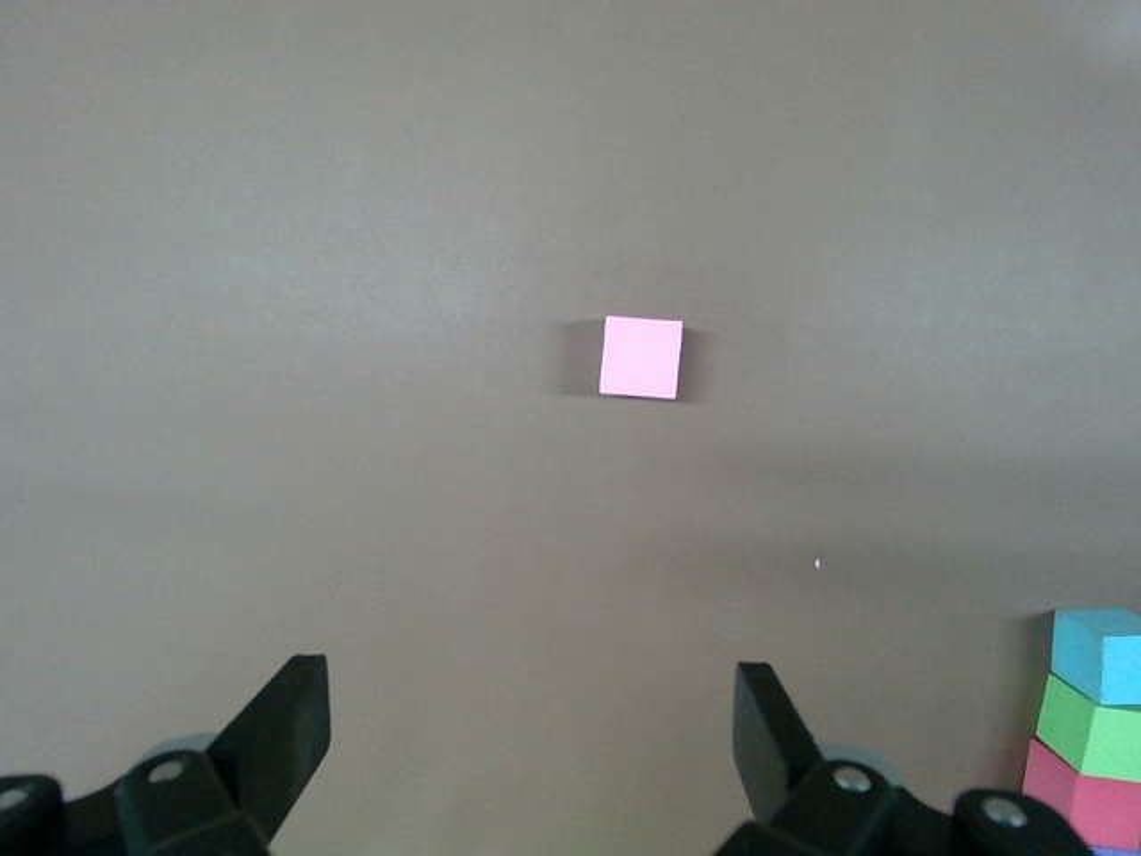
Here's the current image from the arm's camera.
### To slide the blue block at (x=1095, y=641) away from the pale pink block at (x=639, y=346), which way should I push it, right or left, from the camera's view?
right

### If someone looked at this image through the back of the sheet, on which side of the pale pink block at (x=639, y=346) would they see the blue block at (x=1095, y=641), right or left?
left

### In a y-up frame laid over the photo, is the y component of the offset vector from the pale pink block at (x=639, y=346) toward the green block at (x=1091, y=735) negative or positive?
negative

